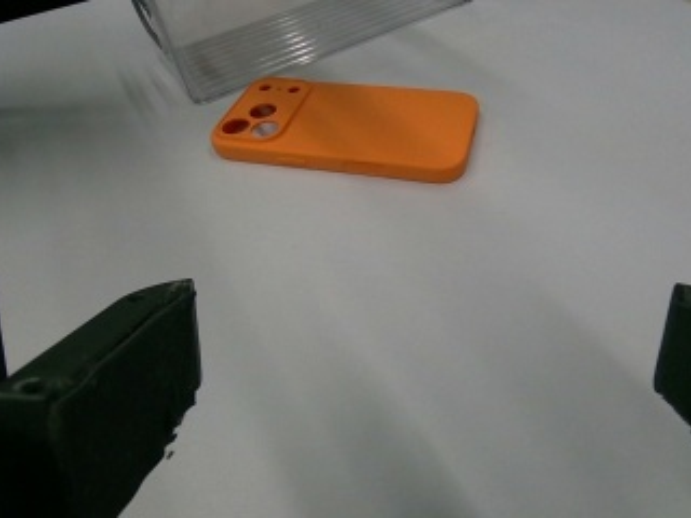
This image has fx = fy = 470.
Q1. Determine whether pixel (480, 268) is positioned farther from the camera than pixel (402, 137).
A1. no

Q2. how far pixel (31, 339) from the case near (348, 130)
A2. 18.7 centimeters

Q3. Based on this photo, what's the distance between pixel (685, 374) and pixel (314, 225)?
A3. 18.6 centimeters

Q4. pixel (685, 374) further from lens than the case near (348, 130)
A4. no

